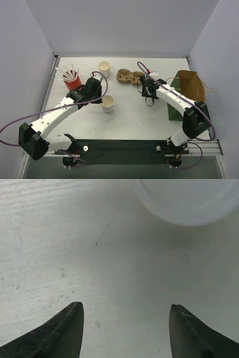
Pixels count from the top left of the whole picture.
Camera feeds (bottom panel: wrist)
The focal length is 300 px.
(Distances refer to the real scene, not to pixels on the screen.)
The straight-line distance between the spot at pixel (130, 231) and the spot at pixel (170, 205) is 1.4in.
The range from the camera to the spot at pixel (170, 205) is 8.8in.
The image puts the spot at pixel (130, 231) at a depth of 9.0in.
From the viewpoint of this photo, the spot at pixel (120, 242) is 9.1in away.
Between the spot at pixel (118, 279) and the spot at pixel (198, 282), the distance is 2.6in.
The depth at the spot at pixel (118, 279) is 9.4in.
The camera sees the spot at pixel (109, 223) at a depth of 8.9in.
